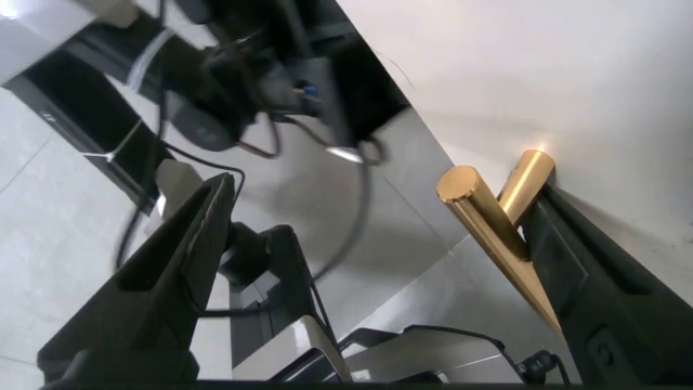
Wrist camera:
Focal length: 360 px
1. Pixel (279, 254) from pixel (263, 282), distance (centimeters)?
~7.2cm
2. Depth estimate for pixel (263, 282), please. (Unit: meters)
~0.754m
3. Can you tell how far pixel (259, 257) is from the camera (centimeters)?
~77.0cm
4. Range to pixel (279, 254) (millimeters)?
~794mm
